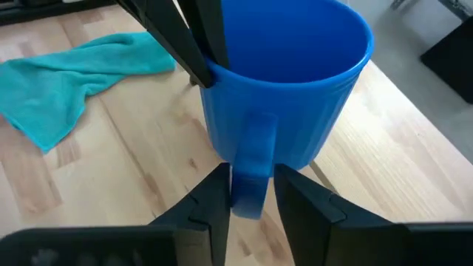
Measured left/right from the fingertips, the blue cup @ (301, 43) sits 1.1 in to the right.
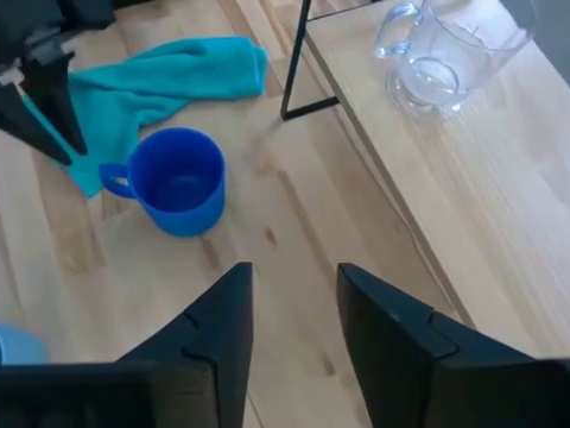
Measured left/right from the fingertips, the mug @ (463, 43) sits 4.5 in to the right.
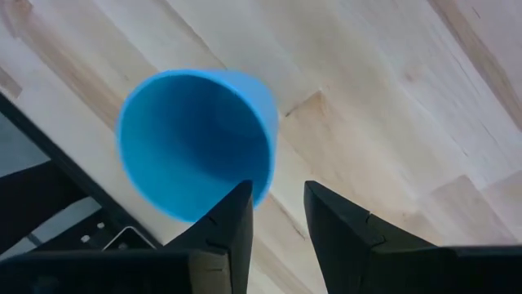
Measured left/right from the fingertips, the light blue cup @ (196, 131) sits 2.2 in to the left.
